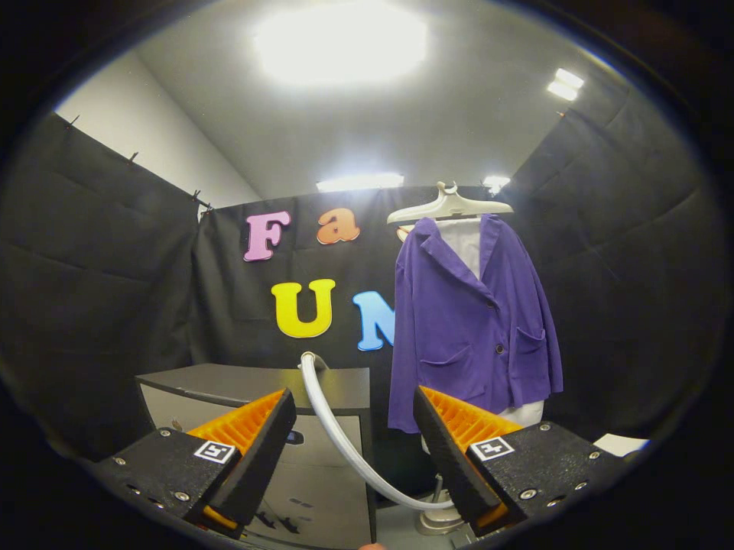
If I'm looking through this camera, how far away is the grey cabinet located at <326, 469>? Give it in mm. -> about 288 millimetres
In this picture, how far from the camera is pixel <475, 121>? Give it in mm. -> about 1866 millimetres
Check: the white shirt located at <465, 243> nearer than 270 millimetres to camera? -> no
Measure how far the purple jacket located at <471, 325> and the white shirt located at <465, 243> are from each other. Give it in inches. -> about 9.5 inches
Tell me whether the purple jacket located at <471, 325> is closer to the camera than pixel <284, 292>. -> yes
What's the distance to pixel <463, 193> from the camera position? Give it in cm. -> about 141.3 centimetres
